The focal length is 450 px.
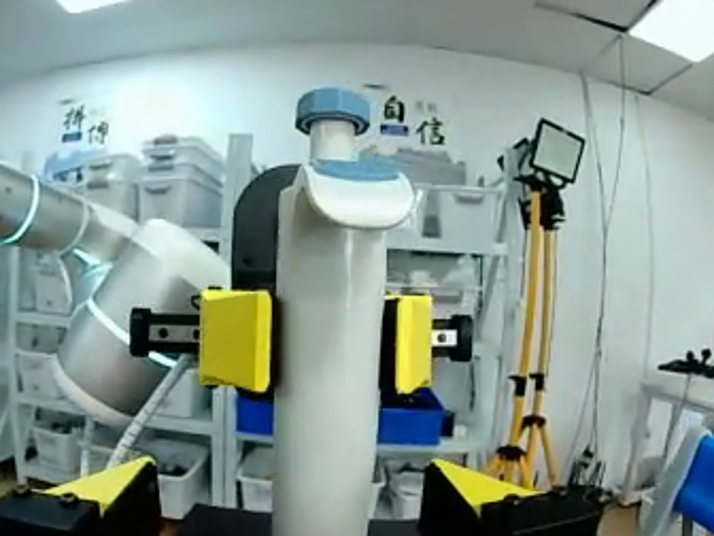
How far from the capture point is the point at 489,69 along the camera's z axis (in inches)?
98.07

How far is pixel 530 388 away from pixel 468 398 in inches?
13.43

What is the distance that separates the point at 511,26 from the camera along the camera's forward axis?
2158 mm

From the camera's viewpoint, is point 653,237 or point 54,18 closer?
point 54,18

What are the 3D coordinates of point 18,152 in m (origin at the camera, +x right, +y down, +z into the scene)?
(-2.239, -0.852, 2.327)

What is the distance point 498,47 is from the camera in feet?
7.854

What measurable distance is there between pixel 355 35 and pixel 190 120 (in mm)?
1090

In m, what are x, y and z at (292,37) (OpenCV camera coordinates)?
(-0.342, -1.382, 2.409)

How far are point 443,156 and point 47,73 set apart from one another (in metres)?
2.708

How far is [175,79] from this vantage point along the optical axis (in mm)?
2412

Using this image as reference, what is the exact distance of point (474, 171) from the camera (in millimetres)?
2426

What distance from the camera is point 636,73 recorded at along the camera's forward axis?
2.349 meters

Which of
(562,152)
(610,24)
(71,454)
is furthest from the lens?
(610,24)

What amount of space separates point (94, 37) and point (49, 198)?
2.395m

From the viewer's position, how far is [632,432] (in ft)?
7.775

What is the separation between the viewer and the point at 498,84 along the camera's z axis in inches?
97.83

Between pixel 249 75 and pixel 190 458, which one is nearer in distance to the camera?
pixel 190 458

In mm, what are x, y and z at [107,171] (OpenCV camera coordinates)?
(-1147, -478, 1834)

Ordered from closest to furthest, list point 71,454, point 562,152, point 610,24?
point 562,152 < point 71,454 < point 610,24

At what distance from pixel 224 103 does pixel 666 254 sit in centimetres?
293.2

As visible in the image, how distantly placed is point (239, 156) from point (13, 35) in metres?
1.841

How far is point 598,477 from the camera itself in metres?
2.286

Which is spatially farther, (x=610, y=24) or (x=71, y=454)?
(x=610, y=24)
